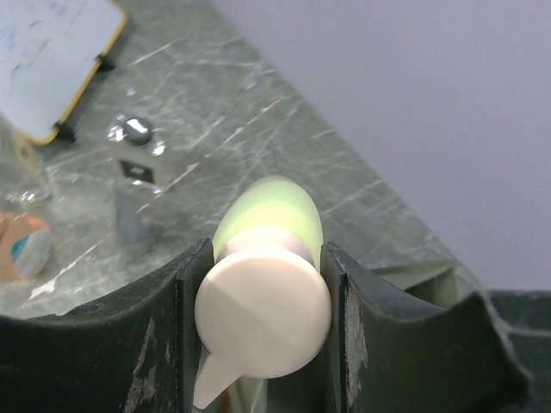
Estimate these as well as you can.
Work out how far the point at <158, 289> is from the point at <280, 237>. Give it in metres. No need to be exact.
0.05

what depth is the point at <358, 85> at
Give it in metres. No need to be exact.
0.61

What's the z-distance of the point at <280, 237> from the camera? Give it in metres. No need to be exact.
0.13

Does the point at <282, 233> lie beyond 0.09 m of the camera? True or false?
True

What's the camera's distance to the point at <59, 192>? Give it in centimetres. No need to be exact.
54

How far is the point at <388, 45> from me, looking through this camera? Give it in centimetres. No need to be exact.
52

